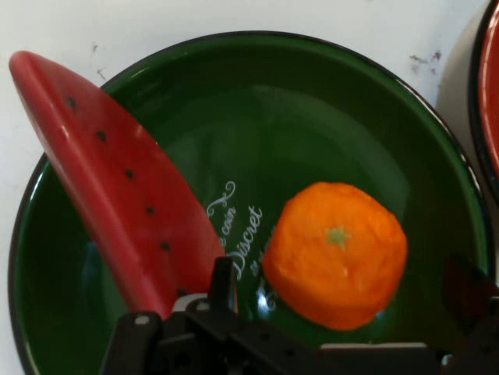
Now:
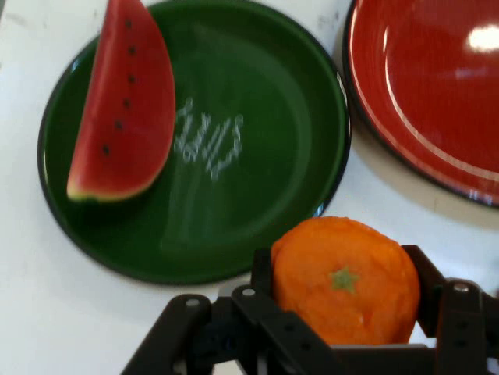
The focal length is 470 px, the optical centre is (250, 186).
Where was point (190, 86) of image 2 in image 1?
[232, 162]
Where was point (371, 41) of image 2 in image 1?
out of view
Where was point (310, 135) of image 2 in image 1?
[419, 244]
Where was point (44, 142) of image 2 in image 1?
[20, 258]
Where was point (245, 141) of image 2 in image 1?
hidden
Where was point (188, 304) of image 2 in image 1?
on the gripper
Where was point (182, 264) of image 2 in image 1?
out of view
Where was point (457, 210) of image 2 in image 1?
out of view
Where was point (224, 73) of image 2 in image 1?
[281, 144]
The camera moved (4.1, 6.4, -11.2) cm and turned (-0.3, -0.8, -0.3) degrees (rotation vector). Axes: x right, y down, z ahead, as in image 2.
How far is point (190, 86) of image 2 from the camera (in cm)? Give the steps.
Match in image 1: (232, 162)
Lens distortion: small
Corrected for the turn = (232, 162) rotated by (0.3, 0.8, 0.3) degrees = (239, 159)
Parallax in y = 159 - 86 = 73 px
Pixels from centre = 159 - 186 = -27 px
Depth = (focal length * move down - pixels from centre * move ahead) / parallax = (470 * 6.4 - (-27) * (-11.2)) / 73 = (3008 - 302.4) / 73 = 2705.6 / 73 = 37.1 cm
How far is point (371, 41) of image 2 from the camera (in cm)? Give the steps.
Match in image 1: out of view, so can't triangulate
Depth ≈ 33.9 cm
